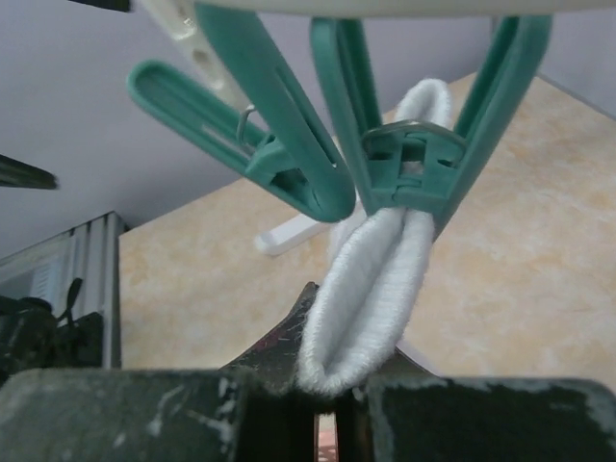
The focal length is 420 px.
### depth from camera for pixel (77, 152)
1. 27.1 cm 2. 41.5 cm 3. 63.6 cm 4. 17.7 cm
3.

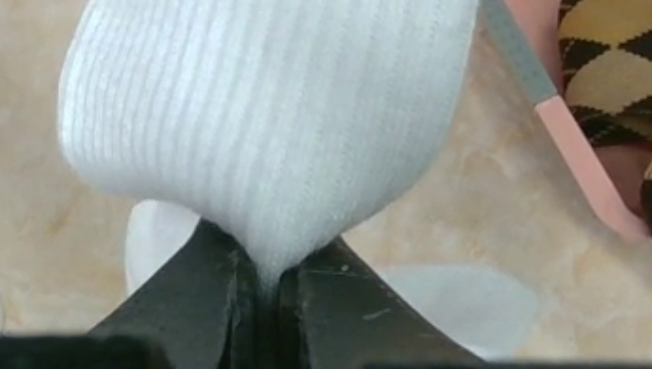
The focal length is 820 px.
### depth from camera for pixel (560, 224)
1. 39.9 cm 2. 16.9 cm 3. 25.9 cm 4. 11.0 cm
1.

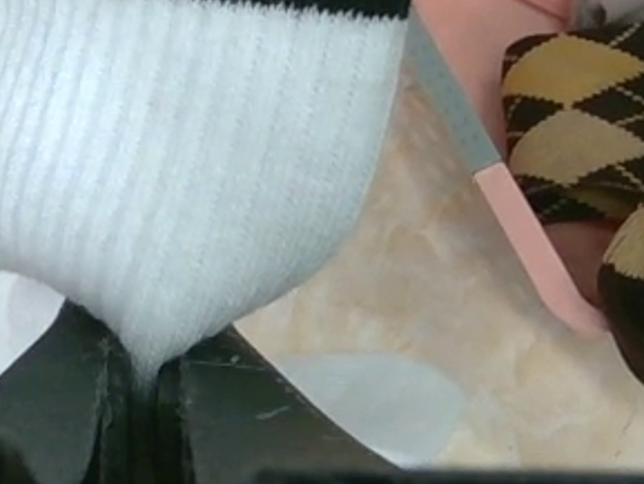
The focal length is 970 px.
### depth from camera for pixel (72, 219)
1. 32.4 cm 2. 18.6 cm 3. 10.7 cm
3.

